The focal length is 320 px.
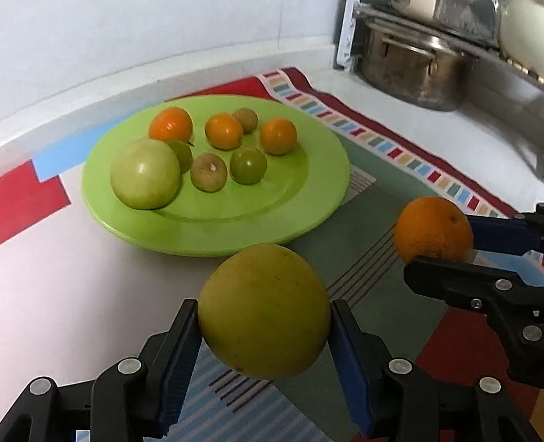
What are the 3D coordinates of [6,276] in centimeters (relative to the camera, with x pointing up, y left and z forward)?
(-3.9, 18.9, 16.4)

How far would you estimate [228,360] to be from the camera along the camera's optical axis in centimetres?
9.9

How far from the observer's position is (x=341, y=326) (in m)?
0.101

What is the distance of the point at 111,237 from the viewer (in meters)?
0.201

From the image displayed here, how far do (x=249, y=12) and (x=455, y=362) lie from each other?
0.429m

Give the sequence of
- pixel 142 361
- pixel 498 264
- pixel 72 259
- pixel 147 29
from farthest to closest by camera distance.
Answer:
pixel 147 29, pixel 498 264, pixel 72 259, pixel 142 361

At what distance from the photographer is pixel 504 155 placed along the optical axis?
1.193 feet

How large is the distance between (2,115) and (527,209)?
22.19 inches

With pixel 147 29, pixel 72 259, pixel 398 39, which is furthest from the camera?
pixel 398 39

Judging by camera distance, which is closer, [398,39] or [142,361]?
[142,361]

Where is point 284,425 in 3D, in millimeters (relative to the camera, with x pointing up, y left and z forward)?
(-98, -7, 128)

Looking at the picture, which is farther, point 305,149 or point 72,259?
point 305,149

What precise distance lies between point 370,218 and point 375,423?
18.8 centimetres

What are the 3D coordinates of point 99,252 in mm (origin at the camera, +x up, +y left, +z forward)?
(-21, 117, 191)

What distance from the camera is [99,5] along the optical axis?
21.9cm

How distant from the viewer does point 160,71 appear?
1.024 ft

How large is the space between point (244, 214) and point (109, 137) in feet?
0.507

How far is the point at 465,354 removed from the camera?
0.157m

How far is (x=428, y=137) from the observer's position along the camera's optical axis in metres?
0.357

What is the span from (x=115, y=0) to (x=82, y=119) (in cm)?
12.7

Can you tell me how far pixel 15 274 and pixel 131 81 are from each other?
22.9cm

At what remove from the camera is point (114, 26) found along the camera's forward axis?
0.803 ft

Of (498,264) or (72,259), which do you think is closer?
(72,259)
